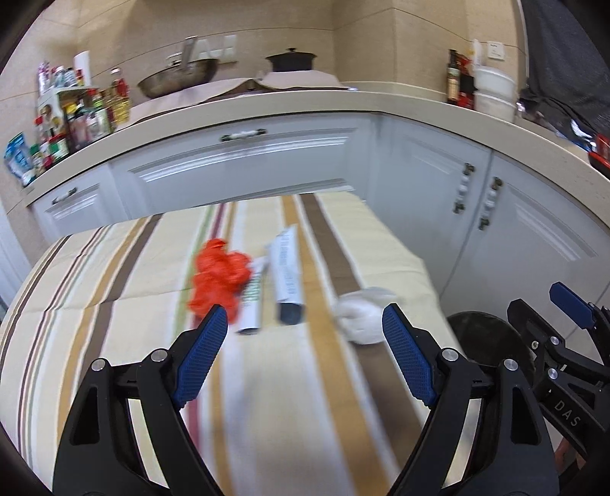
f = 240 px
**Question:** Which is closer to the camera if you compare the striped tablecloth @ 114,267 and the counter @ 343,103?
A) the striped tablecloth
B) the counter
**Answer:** A

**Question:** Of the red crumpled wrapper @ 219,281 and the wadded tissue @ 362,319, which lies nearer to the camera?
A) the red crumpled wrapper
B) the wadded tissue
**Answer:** B

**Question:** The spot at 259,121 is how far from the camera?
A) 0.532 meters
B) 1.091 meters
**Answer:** A

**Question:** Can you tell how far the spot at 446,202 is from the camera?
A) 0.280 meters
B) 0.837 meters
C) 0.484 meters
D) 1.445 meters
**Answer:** C

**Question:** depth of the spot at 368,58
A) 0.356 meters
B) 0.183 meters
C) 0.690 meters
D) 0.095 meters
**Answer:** C

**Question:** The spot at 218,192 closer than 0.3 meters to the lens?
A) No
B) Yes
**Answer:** A

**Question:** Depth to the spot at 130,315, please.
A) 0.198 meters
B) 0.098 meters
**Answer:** A

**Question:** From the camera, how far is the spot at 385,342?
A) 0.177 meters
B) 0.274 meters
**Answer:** A

